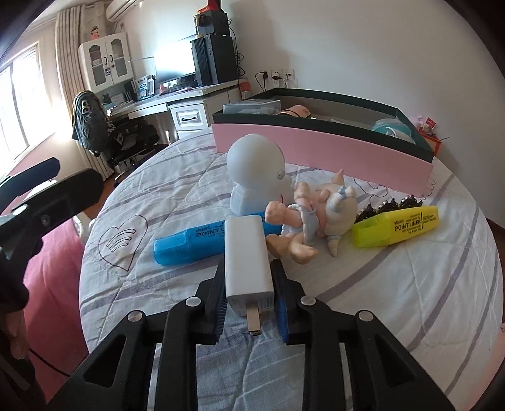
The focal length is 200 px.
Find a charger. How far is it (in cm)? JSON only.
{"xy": [249, 286], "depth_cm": 8.4}
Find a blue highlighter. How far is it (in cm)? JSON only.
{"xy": [193, 244], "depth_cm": 13.1}
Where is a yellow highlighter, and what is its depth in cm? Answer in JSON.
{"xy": [384, 229], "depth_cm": 12.0}
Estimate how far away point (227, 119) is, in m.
0.23
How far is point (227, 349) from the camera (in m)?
0.09
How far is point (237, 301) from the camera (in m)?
0.09
